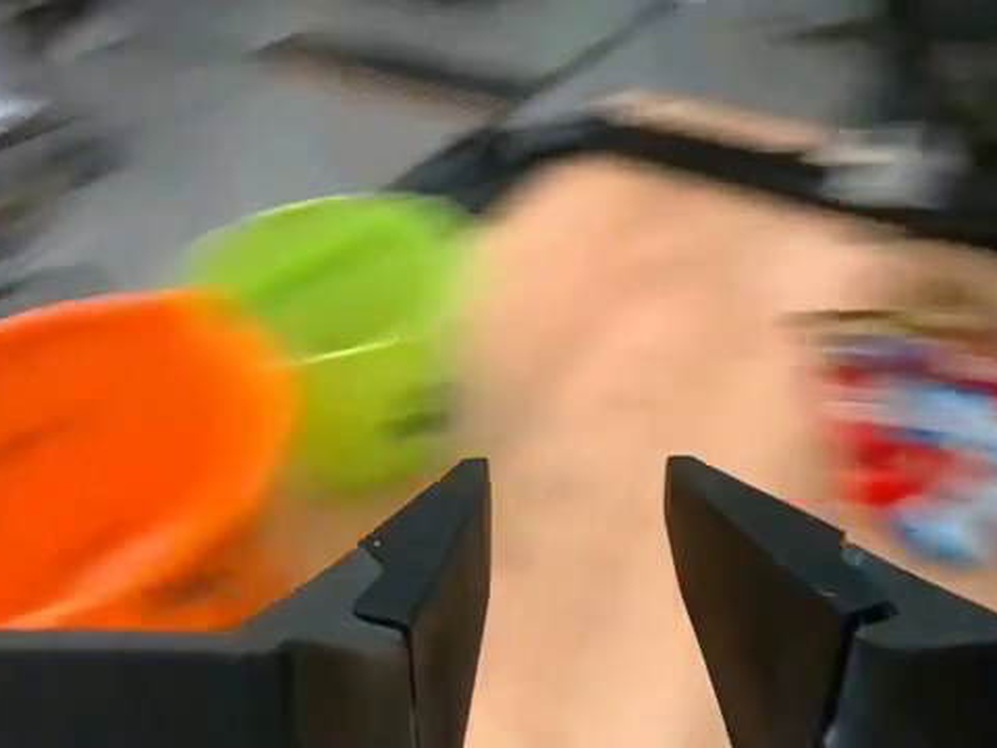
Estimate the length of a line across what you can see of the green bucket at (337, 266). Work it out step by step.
True span ≈ 16.2 cm
Edges: (306, 470), (336, 198)
Span in the image = sqrt((336 - 306)^2 + (470 - 198)^2) = 274 px
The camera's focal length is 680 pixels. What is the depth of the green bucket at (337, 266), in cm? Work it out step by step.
Distance from the camera = focal length * true span / span in the image = 680 * 16.2 / 274 = 40.2 cm
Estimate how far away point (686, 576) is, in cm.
9.6
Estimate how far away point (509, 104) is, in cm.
292.8
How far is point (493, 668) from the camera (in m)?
0.315
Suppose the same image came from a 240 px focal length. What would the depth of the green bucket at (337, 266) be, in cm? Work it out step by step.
Distance from the camera = focal length * true span / span in the image = 240 * 16.2 / 274 = 14.2 cm
